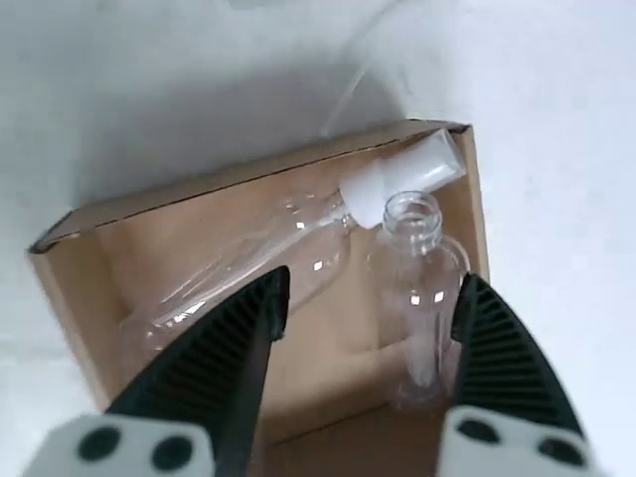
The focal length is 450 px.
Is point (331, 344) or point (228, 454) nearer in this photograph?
point (228, 454)

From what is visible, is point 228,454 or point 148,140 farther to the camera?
point 148,140

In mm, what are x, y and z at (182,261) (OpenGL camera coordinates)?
(-71, -11, -214)

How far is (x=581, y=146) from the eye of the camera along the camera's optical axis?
252mm

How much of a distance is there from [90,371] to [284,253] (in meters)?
0.09

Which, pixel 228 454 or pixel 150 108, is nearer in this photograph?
pixel 228 454

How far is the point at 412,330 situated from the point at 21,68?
216mm

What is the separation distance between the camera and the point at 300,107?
0.708 ft

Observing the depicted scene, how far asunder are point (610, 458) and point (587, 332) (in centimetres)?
10.8

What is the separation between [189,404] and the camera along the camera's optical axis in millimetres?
88

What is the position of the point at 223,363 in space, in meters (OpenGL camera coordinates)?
(-0.024, -0.028, -0.100)

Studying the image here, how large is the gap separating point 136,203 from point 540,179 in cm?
20.7

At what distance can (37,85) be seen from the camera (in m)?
0.18

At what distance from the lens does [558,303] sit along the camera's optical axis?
0.882ft

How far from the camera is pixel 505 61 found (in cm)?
23.2

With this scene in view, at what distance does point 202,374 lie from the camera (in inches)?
3.78

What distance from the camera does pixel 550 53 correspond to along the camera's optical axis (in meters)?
0.24

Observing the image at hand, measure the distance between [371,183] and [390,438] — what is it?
0.449 feet

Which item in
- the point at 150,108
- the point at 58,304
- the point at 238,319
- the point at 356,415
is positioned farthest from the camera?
the point at 356,415

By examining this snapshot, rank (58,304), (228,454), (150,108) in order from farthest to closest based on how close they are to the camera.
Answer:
1. (150,108)
2. (58,304)
3. (228,454)

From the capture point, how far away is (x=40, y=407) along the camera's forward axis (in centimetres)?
20.7

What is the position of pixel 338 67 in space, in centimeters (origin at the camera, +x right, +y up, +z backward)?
(0.3, 8.2, -21.5)

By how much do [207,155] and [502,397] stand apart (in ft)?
0.55
